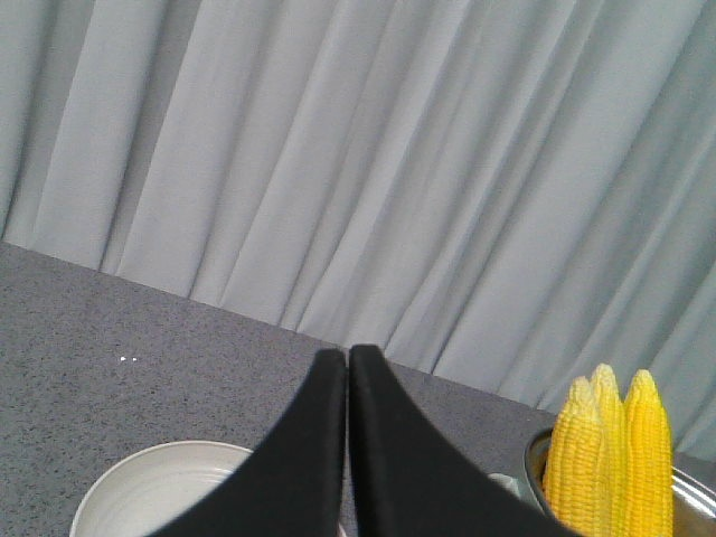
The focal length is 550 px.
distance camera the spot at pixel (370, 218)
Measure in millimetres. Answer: 734
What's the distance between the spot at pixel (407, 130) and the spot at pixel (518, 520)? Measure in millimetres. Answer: 666
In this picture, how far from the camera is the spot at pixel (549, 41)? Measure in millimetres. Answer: 688
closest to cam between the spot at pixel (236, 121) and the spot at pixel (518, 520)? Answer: spot at pixel (518, 520)
